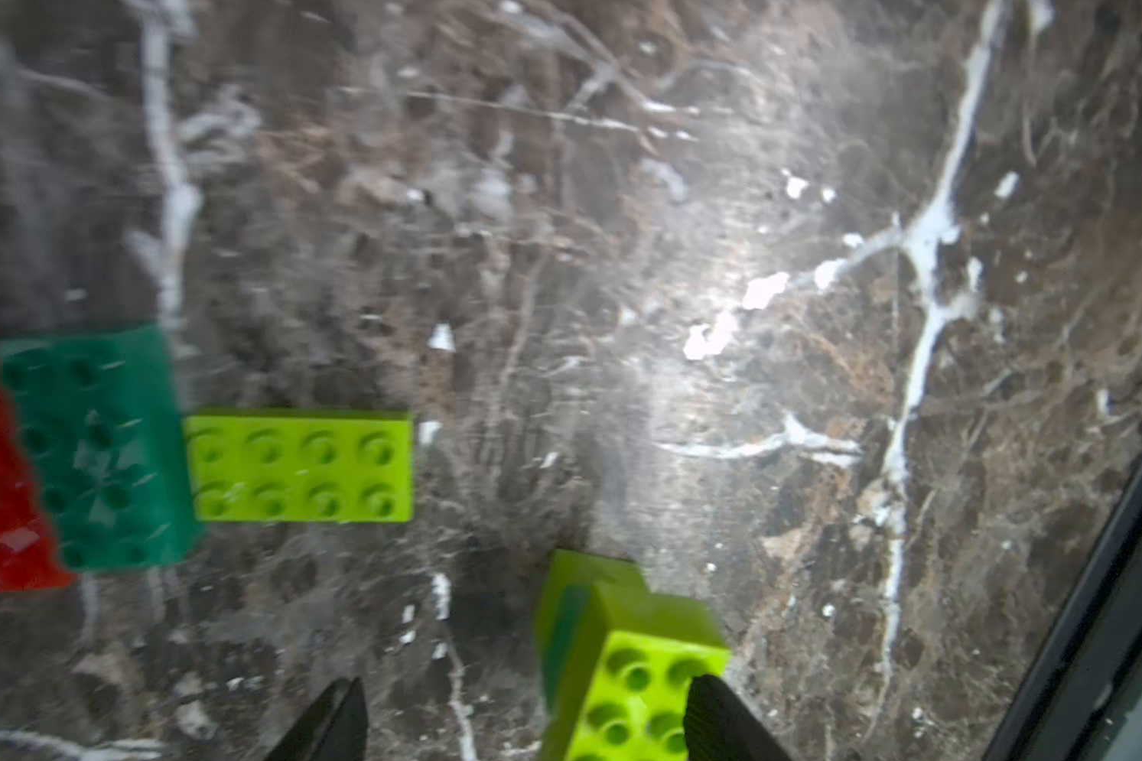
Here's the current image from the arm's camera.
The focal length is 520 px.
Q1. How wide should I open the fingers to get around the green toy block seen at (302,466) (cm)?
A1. I'd say 3.2 centimeters.

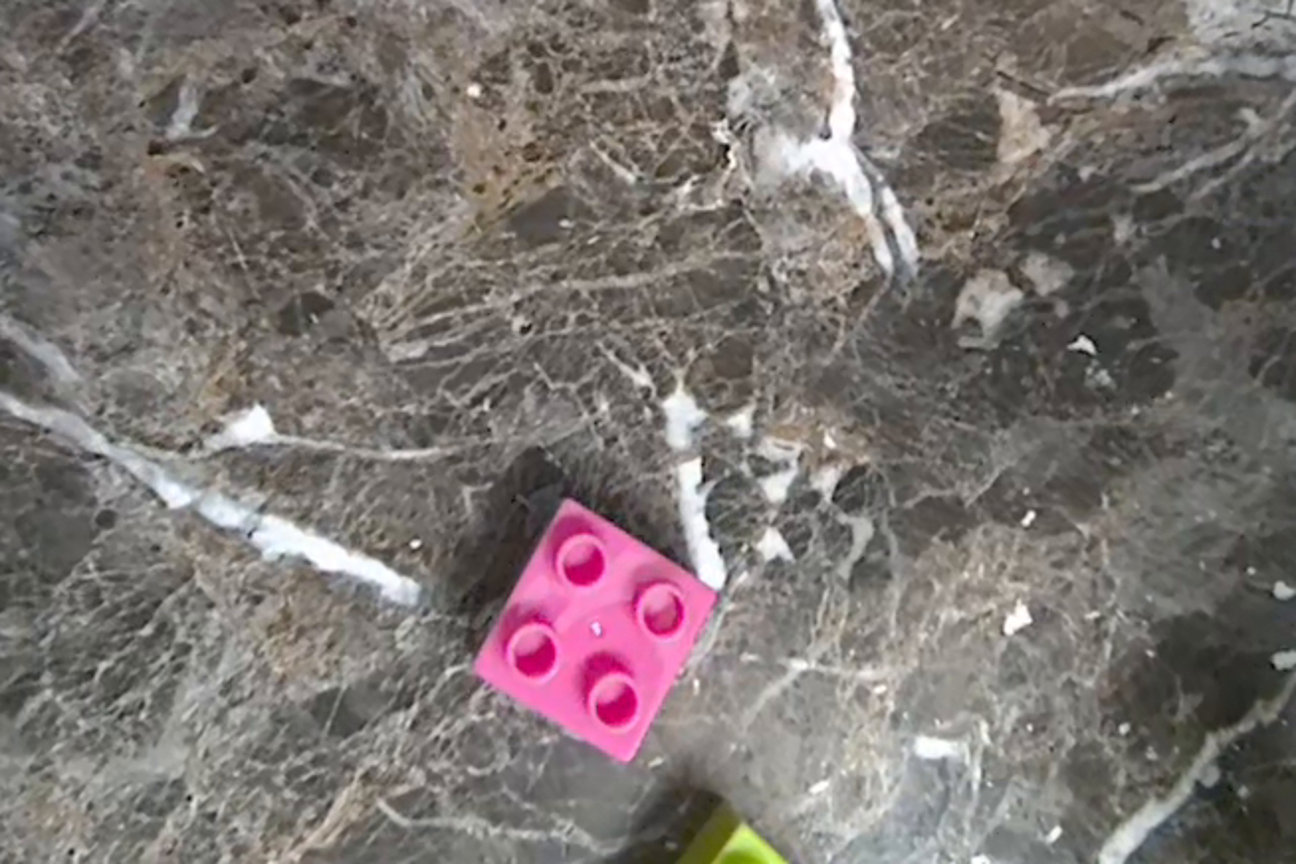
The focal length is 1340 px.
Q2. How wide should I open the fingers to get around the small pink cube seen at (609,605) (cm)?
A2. I'd say 3.1 centimeters.

